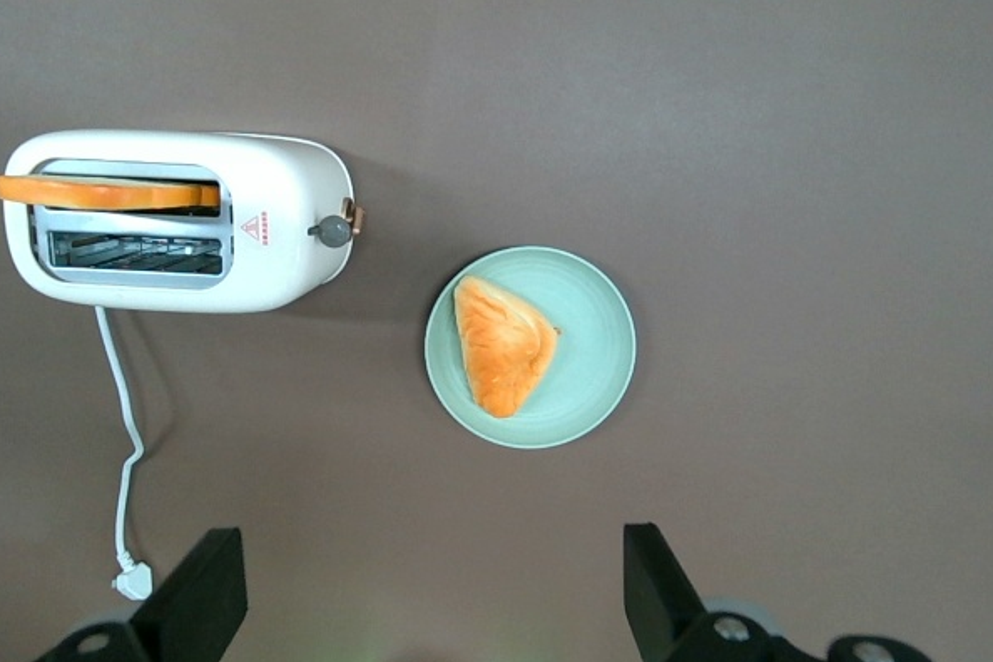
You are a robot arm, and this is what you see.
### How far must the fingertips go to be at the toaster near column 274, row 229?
34.4 centimeters

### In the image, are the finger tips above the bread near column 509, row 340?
no

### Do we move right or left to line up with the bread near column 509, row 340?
right

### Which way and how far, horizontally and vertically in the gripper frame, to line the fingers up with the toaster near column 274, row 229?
13.7 centimeters left, then 6.3 centimeters up

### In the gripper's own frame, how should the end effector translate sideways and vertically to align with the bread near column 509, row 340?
3.4 centimeters right, then 3.9 centimeters down

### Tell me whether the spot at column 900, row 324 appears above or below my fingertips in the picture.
above

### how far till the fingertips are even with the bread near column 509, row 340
43.0 centimeters

